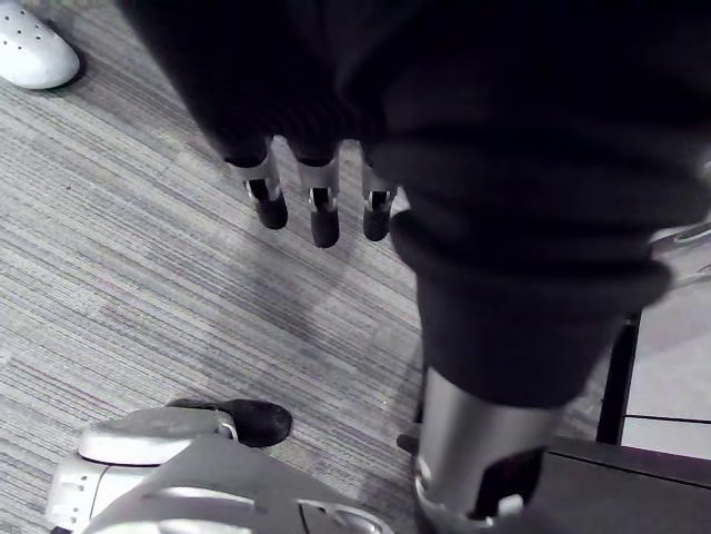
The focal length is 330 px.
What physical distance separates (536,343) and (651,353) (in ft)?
2.890

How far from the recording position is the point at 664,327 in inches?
28.26

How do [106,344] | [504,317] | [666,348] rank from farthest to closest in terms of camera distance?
[666,348]
[106,344]
[504,317]

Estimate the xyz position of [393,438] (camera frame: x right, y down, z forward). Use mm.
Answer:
(52, 281, 588)

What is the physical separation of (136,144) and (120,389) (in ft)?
1.211

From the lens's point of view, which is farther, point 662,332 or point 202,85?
point 662,332

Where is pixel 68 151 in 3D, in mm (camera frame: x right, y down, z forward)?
(-437, -186, 495)

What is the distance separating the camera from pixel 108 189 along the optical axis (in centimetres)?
50.4

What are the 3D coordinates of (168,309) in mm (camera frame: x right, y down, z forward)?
(-295, 48, 507)

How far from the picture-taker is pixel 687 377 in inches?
24.75

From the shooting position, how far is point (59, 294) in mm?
469

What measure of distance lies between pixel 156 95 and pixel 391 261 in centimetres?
48.2

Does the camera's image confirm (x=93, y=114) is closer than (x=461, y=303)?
No

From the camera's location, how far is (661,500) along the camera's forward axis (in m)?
0.221

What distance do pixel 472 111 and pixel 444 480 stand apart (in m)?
0.106

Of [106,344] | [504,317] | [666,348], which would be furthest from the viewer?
[666,348]

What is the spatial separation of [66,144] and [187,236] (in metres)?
0.212

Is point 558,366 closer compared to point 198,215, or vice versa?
point 558,366

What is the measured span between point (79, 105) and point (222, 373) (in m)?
0.462

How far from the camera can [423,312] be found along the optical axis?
0.077 metres

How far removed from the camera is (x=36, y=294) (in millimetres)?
460

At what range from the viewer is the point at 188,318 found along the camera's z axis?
0.514 m

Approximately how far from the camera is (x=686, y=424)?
583 millimetres
